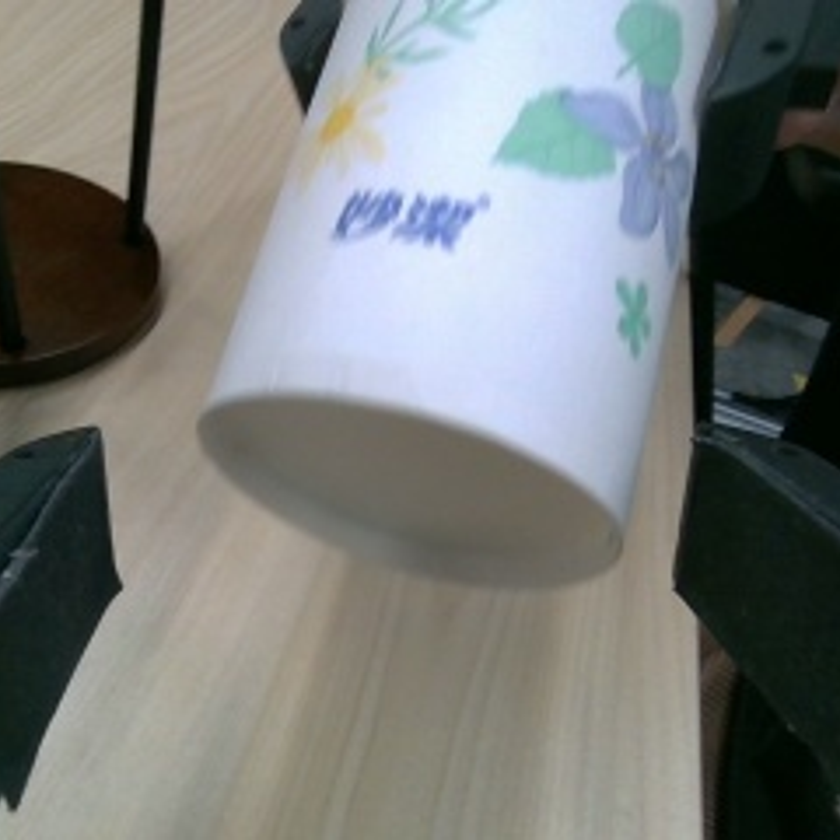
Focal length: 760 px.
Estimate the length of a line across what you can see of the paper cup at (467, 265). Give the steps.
Actual size ≈ 4.9 cm
Endpoints: (272, 225), (667, 306)
Apparent size = √((667 - 272)² + (306 - 225)²) = 403 px
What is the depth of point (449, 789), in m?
0.173
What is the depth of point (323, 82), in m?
0.101
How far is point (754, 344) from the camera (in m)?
1.467
